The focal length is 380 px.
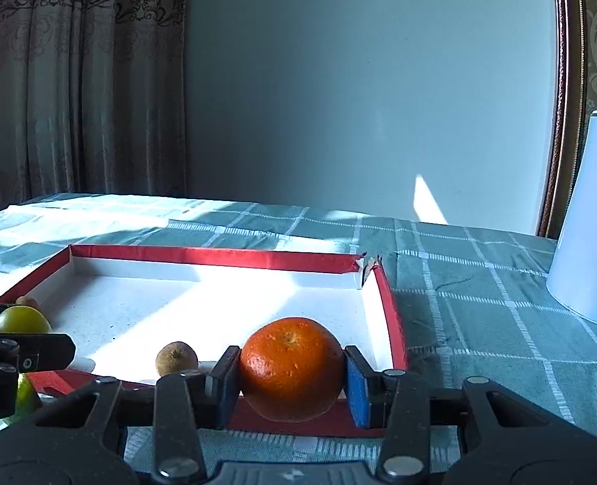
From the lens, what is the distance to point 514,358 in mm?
270

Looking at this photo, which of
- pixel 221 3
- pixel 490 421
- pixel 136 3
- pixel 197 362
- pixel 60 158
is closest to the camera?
pixel 490 421

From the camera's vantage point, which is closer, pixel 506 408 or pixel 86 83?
pixel 506 408

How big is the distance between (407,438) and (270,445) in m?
0.156

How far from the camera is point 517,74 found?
836mm

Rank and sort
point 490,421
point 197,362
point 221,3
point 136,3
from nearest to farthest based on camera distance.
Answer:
1. point 490,421
2. point 197,362
3. point 136,3
4. point 221,3

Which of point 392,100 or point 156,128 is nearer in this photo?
point 392,100

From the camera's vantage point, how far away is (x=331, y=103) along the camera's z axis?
112.2 cm

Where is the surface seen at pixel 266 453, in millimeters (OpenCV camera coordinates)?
(-17, 116, 188)

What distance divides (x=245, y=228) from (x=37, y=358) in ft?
1.365

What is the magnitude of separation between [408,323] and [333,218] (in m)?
0.318

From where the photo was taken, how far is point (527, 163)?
89.0cm

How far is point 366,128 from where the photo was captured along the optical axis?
109.5cm

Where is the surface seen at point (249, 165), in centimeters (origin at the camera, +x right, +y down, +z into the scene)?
(-16.7, -26.7, 130.3)

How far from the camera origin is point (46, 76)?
0.798m

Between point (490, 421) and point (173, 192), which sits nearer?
point (490, 421)

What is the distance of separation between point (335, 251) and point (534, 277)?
0.269m

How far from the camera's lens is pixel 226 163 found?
1.343 metres

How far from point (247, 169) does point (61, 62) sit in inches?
28.53

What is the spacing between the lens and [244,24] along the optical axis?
3.835ft

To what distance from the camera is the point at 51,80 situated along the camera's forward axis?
0.816m

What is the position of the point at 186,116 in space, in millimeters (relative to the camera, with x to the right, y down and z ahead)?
(-424, -483, 1366)

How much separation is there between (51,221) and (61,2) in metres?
0.710
